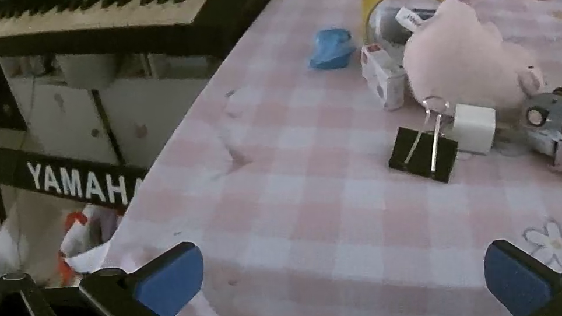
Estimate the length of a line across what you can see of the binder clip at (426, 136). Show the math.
Actual size ≈ 4.0 cm
Opposite edges: (399, 128), (458, 146)
Apparent size = sqrt((458 - 399)^2 + (146 - 128)^2) = 62 px
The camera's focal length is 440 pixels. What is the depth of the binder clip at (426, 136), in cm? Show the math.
Distance = focal length * actual size / apparent size = 440 * 4.0 / 62 = 28.4 cm
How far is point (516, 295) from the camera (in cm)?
11.1
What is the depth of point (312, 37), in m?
0.438
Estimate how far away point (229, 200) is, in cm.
26.5
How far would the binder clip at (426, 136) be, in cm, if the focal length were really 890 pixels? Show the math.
Distance = focal length * actual size / apparent size = 890 * 4.0 / 62 = 57.4 cm
